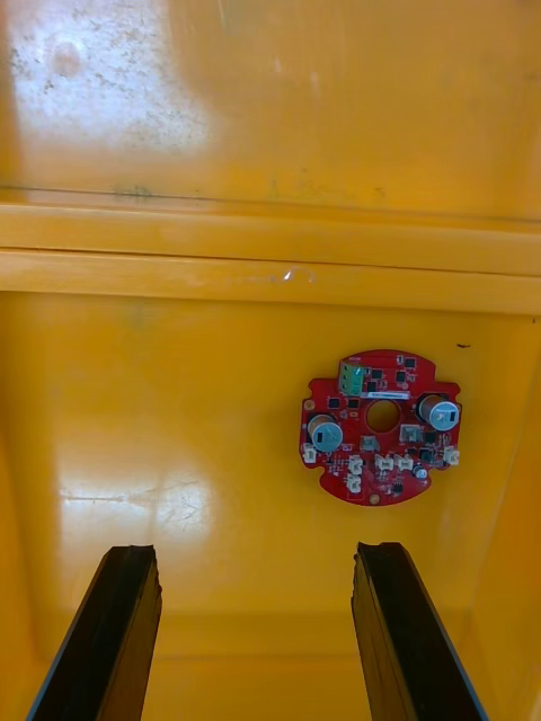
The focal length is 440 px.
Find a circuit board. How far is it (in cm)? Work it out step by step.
Pixel: (382, 425)
Edge pixels: (301, 428), (459, 428)
Size in the image = 459 - 301 = 158 px
Real size ≈ 9.0 cm
Depth = focal length × real size / size in the image = 440 × 9.0 / 158 = 25.1 cm
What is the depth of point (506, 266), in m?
0.164
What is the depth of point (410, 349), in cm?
24.3
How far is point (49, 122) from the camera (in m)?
0.198
